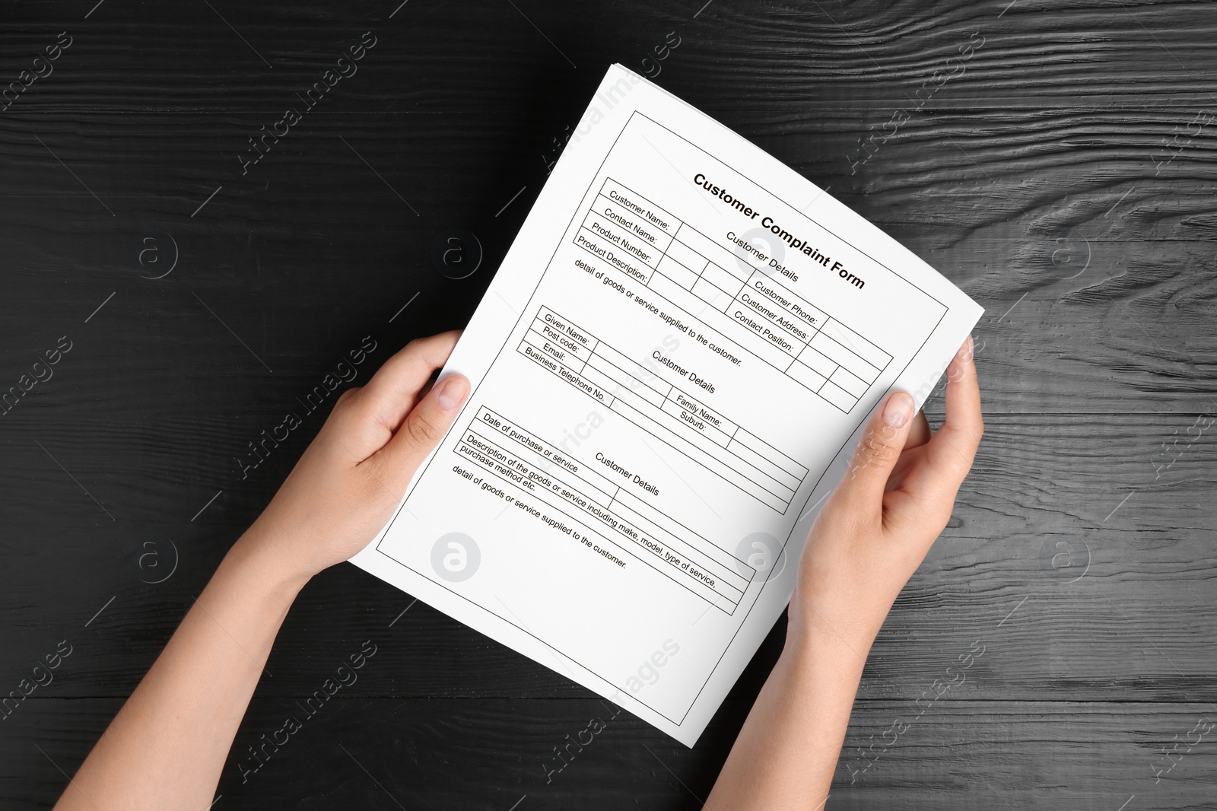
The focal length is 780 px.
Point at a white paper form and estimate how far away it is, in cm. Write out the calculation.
Position in the image: (661, 407)
Edge pixels: (539, 660), (778, 163)
Apparent size = sqrt((778 - 539)^2 + (660 - 163)^2) = 551 px
Actual size: about 29.2 cm
Distance = focal length * actual size / apparent size = 780 * 29.2 / 551 = 41.3 cm
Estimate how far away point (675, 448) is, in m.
0.420
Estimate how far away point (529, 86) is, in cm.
45.9
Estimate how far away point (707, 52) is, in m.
0.458
